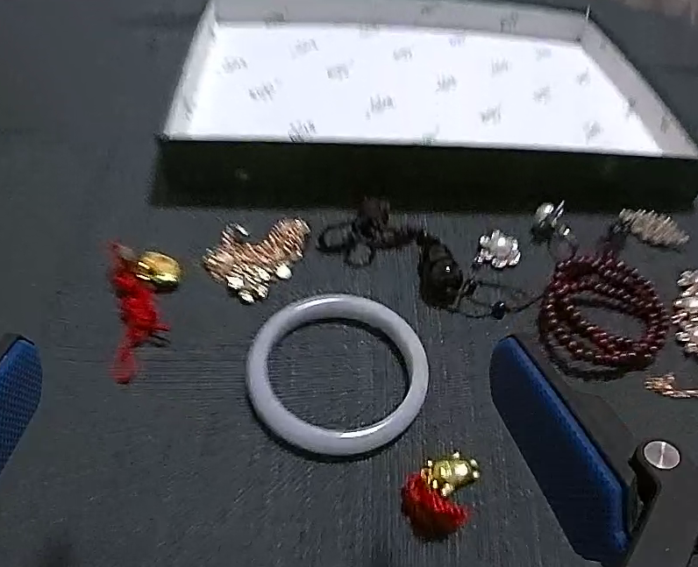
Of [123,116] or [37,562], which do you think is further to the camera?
[123,116]

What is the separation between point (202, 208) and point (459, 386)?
151mm

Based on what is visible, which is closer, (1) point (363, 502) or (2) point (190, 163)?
(1) point (363, 502)

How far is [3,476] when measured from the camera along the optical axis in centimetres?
16.5

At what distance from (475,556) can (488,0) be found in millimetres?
405

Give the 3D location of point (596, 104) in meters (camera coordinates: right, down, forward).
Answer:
(0.191, -0.124, 0.362)

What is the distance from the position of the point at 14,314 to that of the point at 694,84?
21.94 inches

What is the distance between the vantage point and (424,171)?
0.874ft

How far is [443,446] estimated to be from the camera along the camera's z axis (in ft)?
0.650

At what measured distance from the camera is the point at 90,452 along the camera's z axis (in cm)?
17.9

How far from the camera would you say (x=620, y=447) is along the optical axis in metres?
0.078

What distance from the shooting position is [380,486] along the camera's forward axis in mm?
187

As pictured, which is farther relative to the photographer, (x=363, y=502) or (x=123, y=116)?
(x=123, y=116)

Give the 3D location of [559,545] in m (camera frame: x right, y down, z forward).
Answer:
(0.081, 0.100, 0.174)

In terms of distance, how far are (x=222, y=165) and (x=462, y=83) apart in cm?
19.6

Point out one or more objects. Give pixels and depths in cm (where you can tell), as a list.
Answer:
- pale bangle (337, 375)
- box (429, 185): 27.4 cm
- red knot charm (139, 303): 21.6 cm
- dark red bead string (604, 316)
- small red-and-gold charm (439, 492): 17.9 cm

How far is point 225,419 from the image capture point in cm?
19.7

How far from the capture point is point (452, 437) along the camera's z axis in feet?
0.660
